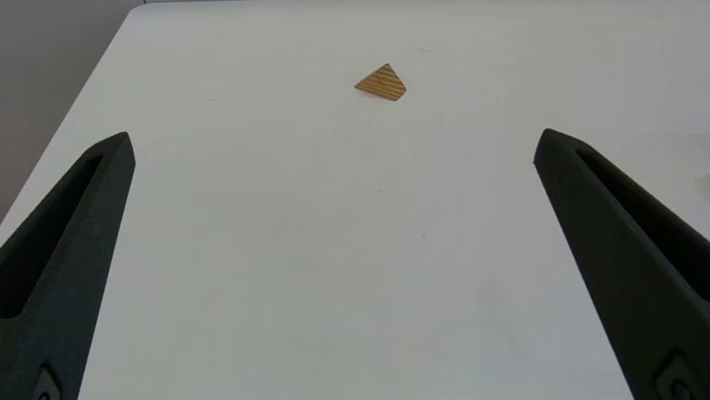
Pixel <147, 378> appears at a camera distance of 30.7 centimeters.
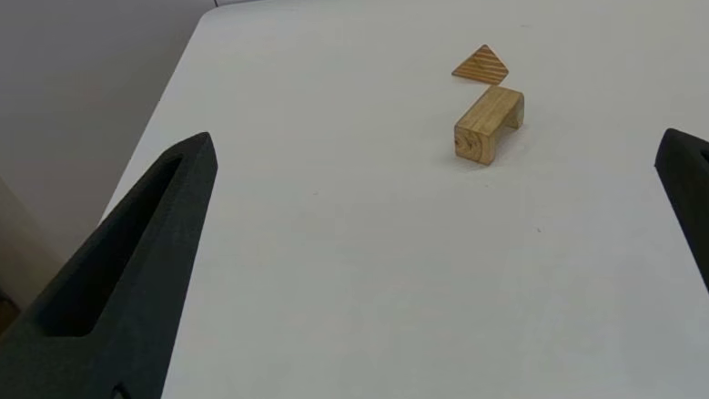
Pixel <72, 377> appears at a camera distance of 7.2 centimeters.
